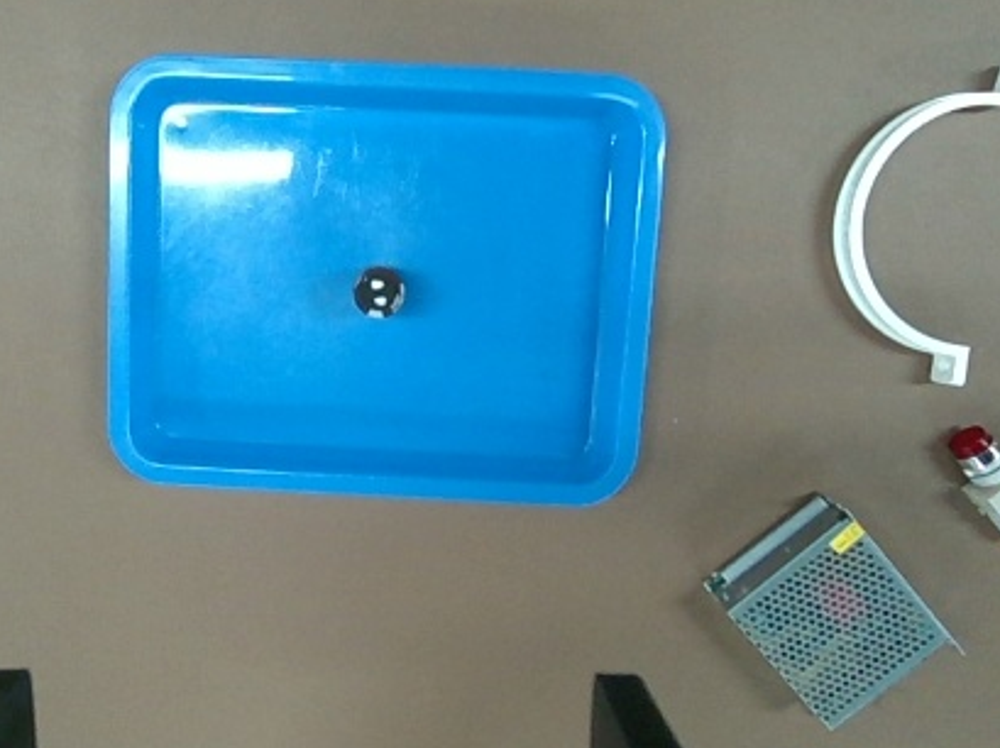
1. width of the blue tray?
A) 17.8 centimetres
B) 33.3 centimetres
B
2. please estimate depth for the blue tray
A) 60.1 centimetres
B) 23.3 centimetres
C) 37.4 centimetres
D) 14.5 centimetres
A
